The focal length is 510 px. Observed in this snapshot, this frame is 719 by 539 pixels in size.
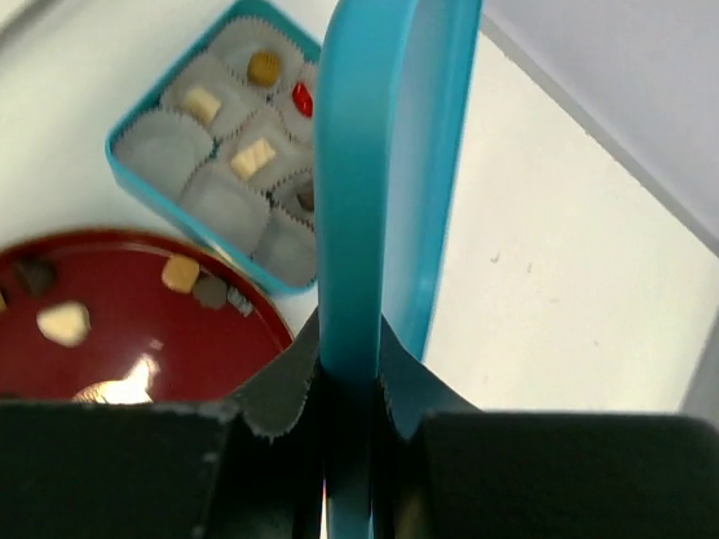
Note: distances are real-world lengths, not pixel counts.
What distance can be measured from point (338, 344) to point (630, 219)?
0.598 meters

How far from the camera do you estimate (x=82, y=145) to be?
39.1cm

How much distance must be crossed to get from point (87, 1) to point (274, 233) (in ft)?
0.792

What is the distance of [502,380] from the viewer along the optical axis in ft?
1.653

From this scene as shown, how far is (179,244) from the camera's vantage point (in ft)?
1.278

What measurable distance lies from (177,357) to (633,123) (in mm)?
523

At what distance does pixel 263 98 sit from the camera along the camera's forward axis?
41.7cm

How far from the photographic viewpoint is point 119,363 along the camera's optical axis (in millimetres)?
383

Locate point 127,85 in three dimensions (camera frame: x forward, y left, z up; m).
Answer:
(0.407, 0.190, 0.150)

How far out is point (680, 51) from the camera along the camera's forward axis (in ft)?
1.503

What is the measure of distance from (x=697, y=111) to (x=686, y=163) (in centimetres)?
7.5

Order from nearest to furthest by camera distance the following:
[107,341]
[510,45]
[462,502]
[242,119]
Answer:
[462,502], [107,341], [242,119], [510,45]

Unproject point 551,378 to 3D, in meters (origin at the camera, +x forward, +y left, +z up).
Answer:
(0.525, -0.198, -0.112)

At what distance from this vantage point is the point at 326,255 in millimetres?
83

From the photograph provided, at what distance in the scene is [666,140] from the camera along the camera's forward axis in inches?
21.44

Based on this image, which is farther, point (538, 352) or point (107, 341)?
point (538, 352)

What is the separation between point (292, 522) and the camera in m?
0.065

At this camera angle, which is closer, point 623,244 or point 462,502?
point 462,502

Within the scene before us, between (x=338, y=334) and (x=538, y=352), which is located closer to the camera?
(x=338, y=334)

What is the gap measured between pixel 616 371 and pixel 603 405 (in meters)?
0.041

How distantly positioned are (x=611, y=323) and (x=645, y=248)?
107 millimetres

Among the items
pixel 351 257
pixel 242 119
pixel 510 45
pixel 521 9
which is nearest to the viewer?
pixel 351 257

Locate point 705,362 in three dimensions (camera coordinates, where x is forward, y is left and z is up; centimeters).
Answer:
(61.5, -42.1, -11.3)
